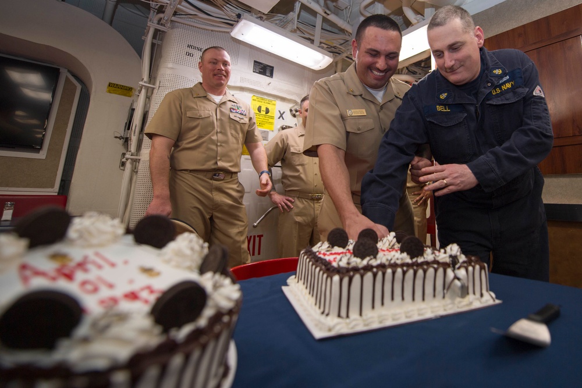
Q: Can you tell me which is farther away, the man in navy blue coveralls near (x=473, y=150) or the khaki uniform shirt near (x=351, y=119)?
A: Of the two, the man in navy blue coveralls near (x=473, y=150) and the khaki uniform shirt near (x=351, y=119), the farther is the khaki uniform shirt.
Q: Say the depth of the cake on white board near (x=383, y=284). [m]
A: The cake on white board near (x=383, y=284) sits 0.774 m from the camera.
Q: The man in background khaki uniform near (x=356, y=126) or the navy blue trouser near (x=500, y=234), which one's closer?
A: The navy blue trouser near (x=500, y=234) and the man in background khaki uniform near (x=356, y=126) differ in depth, and the closer of them is the navy blue trouser.
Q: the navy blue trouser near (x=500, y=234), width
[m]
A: Measured across, the navy blue trouser near (x=500, y=234) comes to 0.395 m.
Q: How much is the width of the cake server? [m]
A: The cake server has a width of 0.069 m.
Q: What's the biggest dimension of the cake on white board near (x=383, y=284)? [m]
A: The span of the cake on white board near (x=383, y=284) along its longest direction is 0.490 m.
